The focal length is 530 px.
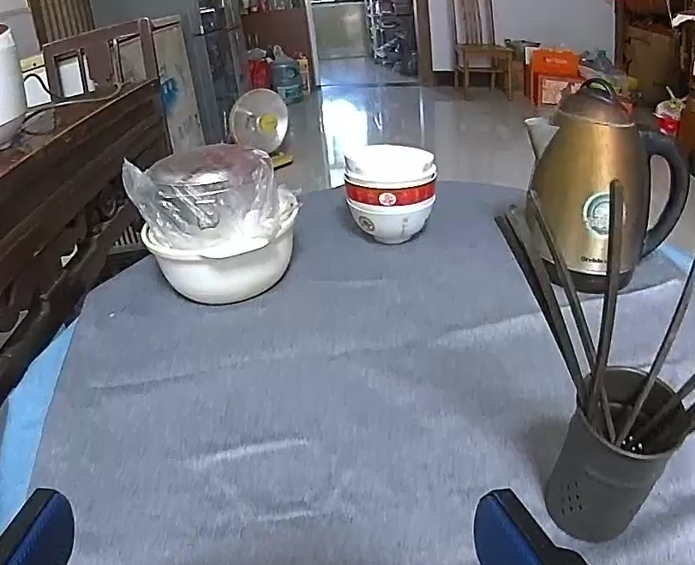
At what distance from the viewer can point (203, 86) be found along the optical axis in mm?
2717

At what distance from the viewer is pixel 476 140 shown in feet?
10.232

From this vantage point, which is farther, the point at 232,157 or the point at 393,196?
the point at 393,196

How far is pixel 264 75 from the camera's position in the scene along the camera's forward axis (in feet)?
13.033

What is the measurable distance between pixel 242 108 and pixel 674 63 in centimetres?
365.8

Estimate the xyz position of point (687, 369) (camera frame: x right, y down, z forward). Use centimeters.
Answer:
(35.7, 7.6, 45.8)

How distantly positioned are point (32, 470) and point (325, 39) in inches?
194.50

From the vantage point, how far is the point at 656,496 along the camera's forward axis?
340mm

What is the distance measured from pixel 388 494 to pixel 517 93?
4502 millimetres

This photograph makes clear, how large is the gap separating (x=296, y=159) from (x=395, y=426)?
2616 millimetres

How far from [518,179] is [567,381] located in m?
2.290

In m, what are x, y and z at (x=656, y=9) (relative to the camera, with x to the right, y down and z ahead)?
(2.986, -2.642, 3.860)

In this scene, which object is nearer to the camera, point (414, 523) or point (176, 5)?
point (414, 523)

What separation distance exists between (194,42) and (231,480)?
9.068ft

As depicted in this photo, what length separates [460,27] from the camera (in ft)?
13.732

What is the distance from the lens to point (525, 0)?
13.299 ft

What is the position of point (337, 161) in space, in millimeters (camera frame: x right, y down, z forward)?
(-45, -659, 2825)

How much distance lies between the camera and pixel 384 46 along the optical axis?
4.633m

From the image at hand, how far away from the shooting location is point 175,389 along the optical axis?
468 millimetres

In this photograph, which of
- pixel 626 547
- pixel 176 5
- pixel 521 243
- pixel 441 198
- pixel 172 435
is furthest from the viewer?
pixel 176 5

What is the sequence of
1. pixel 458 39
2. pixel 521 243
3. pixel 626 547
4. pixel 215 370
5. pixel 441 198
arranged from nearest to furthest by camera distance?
pixel 521 243
pixel 626 547
pixel 215 370
pixel 441 198
pixel 458 39

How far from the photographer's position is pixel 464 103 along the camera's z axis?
393.5 centimetres

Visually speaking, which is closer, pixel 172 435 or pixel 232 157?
pixel 172 435
